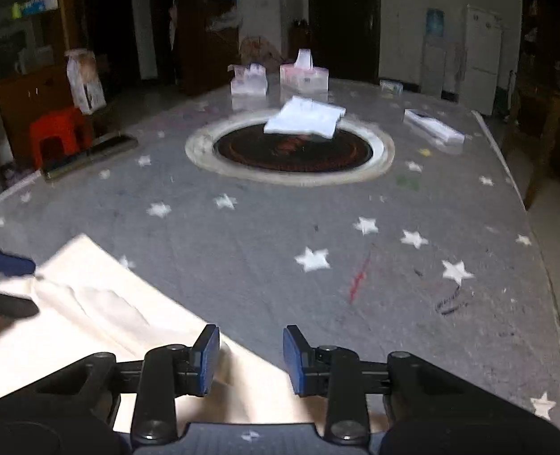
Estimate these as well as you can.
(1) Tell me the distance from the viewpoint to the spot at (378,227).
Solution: Roughly 12.0 in.
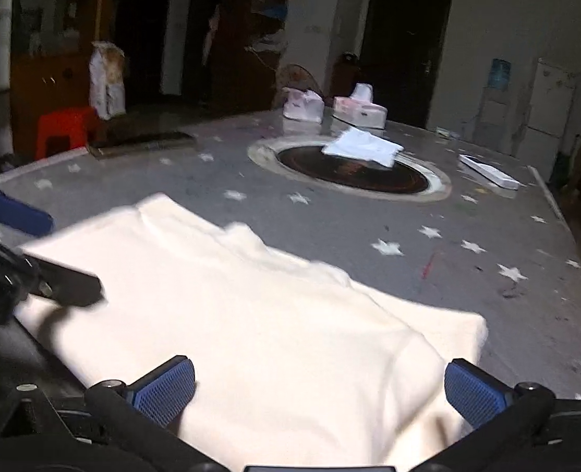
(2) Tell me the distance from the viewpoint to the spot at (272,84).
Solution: Roughly 166.8 in.
